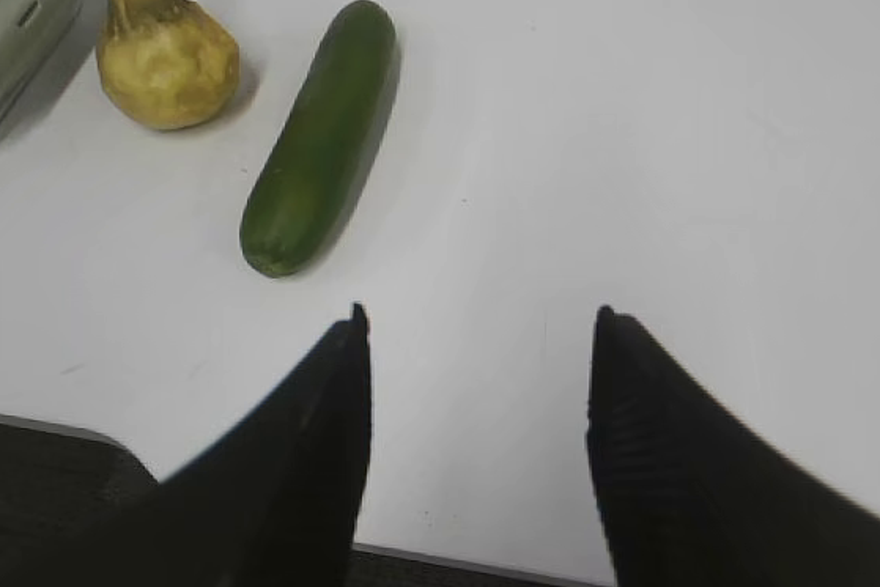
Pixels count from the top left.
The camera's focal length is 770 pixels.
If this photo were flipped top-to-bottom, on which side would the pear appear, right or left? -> Left.
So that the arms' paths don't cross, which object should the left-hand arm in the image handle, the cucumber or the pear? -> The pear.
